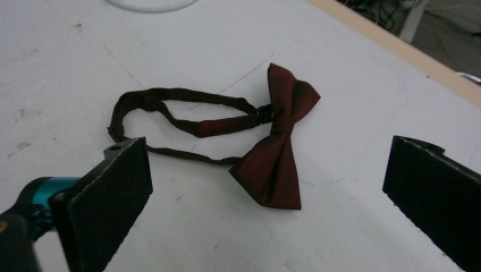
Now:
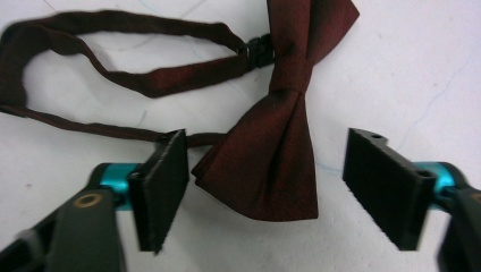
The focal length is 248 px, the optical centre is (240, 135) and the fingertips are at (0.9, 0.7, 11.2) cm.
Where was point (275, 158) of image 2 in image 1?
[274, 169]
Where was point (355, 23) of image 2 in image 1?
[318, 101]
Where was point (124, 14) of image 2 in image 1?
[186, 90]
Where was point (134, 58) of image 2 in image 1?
[188, 115]
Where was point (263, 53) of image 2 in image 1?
[266, 115]
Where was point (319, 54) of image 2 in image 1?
[298, 116]
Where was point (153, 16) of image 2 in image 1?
[203, 92]
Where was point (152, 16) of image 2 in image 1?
[202, 92]
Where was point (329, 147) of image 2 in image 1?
[307, 170]
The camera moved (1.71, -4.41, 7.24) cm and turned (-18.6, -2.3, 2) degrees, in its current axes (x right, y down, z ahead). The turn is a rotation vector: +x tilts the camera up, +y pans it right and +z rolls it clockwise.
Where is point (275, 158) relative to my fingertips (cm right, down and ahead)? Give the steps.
In image 1: (274, 169)
Lens distortion: small
With the camera's turn undone = (274, 169) rotated by (18.6, 2.3, -2) degrees = (284, 86)
Parallax in y = 86 − 158 = -72 px
Pixels from centre = 86 − 135 = -49 px
Depth = (focal length × move down − pixels from centre × move ahead) ÷ parallax = (248 × (-4.41) − (-49) × 7.24) ÷ (-72) = (-1093.68 − (-354.76)) ÷ (-72) = -738.92 ÷ (-72) = 10.3 cm
Right of the camera = (x − centre x) × depth ÷ focal length = (275 − 240) × 10.3 ÷ 248 = 1.5 cm
Down from the camera = (y − centre y) × depth ÷ focal length = (158 − 135) × 10.3 ÷ 248 = 1.0 cm
Offset = (right, down, depth) − fingertips = (1.5, 1.0, 10.3) − (0.9, 0.7, 11.2) = (0.6, 0.3, -0.9) cm
Between the fingers? yes
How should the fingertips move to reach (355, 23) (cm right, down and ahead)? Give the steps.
In image 1: (318, 101)
Lens distortion: small, but the parallax is too slight for a reliable depth
Estimated depth ≈ 14.0 cm
Right of the camera = (x − centre x) × depth ÷ focal length = (355 − 240) × 14.0 ÷ 248 = 6.5 cm
Down from the camera = (y − centre y) × depth ÷ focal length = (23 − 135) × 14.0 ÷ 248 = -6.3 cm
Offset = (right, down, depth) − fingertips = (6.5, -6.3, 14.0) − (0.9, 0.7, 11.2) = (5.6, -7.0, 2.8) cm
Between the fingers? no
